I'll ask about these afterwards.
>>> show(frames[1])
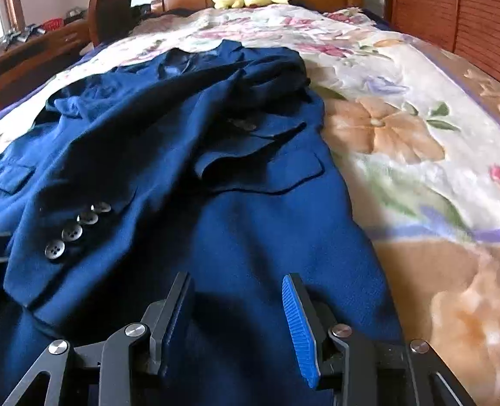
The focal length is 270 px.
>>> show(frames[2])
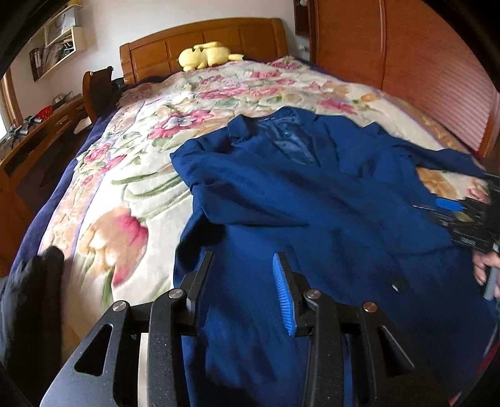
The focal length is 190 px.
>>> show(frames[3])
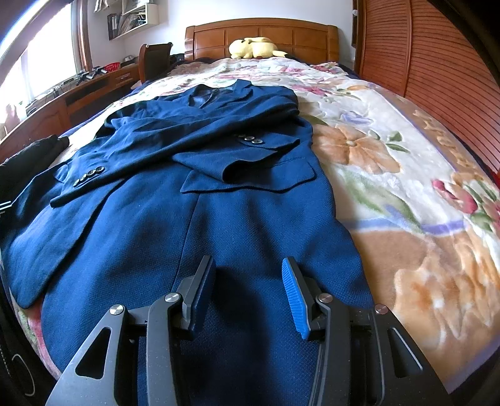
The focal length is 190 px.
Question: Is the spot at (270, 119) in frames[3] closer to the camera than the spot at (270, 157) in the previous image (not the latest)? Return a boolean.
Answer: true

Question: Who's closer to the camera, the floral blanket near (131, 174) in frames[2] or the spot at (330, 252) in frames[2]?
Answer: the spot at (330, 252) in frames[2]

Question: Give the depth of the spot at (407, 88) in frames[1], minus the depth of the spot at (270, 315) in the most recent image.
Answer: 10.9 inches

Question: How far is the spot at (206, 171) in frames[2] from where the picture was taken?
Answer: 10.6 inches

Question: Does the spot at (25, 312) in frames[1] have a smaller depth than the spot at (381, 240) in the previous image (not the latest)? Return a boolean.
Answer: true

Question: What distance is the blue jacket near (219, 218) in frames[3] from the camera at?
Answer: 5.6 inches

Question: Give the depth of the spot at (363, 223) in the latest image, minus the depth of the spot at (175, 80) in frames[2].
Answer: -33.5 inches

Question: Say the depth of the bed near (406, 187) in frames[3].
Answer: 7.1 inches

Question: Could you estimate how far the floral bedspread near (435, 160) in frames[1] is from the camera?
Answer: 8.6 inches

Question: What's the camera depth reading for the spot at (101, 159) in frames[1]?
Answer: 7.0 inches

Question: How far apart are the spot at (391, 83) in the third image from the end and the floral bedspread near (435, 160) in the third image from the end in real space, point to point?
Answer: 9.3 inches

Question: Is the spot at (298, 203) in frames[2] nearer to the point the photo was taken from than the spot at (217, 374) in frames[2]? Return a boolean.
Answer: false

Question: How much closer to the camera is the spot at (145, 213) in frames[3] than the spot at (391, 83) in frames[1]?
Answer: 9.6 inches

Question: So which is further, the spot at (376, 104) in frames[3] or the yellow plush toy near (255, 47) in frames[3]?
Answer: the yellow plush toy near (255, 47) in frames[3]

